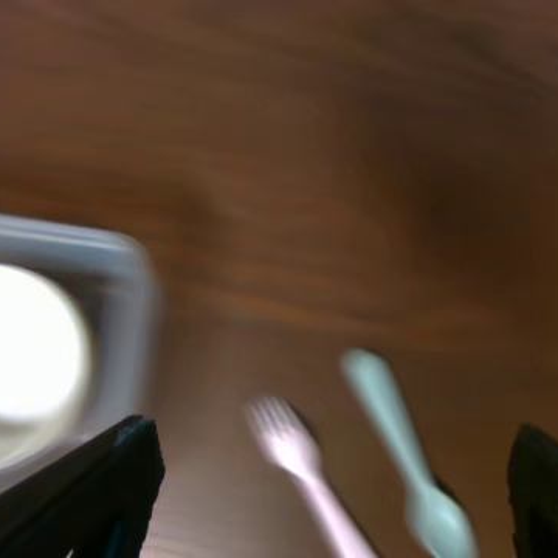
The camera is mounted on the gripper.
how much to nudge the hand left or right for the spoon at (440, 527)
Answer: 0.079 m right.
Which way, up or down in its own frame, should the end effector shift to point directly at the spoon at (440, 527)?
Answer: Down.
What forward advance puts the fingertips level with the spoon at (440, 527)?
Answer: 0.175 m.
